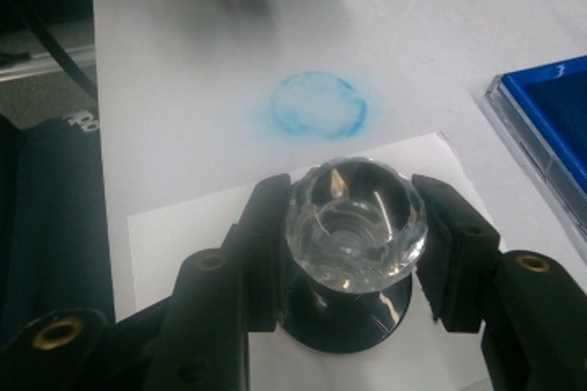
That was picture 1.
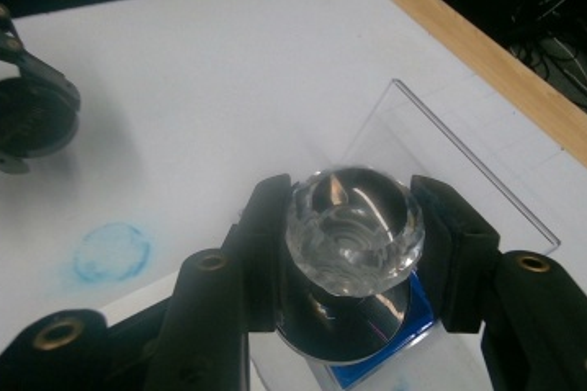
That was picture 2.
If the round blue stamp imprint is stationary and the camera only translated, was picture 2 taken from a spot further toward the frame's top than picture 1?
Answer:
yes
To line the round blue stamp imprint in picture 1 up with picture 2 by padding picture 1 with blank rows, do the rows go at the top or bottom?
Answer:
top
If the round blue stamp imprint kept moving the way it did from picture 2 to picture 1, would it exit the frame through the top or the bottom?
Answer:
the top
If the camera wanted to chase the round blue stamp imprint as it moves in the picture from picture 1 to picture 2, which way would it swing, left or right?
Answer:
left
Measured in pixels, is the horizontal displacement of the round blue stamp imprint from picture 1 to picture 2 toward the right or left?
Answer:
left
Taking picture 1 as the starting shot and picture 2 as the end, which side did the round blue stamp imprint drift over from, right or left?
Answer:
right
